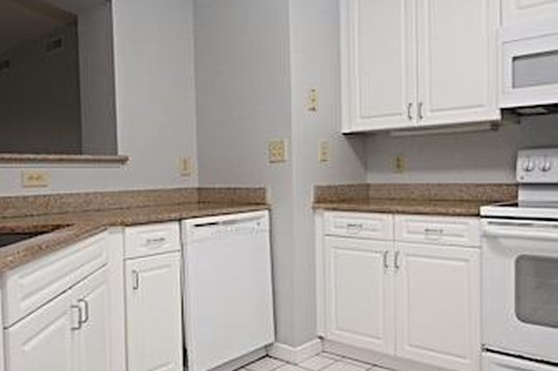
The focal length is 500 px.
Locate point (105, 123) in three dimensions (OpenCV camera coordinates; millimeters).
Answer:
(-1007, -356, 2940)

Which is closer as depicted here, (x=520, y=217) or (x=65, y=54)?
(x=520, y=217)

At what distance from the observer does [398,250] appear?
2.58 metres

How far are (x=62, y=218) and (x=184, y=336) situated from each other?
817 millimetres

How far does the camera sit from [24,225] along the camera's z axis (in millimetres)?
2098

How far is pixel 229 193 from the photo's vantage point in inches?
122

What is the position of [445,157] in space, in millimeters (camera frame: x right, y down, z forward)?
(1010, -169, 3001)

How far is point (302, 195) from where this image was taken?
284cm

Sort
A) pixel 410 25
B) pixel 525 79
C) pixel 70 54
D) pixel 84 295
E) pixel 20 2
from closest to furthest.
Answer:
pixel 84 295, pixel 525 79, pixel 410 25, pixel 20 2, pixel 70 54

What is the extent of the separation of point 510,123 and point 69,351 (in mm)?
2412

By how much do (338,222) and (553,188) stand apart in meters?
1.12

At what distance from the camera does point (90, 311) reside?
1.94 m

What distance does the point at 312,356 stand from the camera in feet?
9.50

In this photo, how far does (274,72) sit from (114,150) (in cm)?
102

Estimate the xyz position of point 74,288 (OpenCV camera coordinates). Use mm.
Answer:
(-724, 367, 1781)

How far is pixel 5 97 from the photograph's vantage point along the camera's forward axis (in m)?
5.78

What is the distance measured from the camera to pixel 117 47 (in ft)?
9.46

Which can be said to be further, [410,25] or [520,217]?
[410,25]

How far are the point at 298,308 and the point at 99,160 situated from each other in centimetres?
139

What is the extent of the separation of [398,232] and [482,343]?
0.66m

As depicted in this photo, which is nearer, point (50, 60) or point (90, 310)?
point (90, 310)

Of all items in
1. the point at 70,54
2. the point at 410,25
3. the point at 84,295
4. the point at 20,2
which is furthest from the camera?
the point at 70,54

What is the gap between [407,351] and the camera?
2569 mm
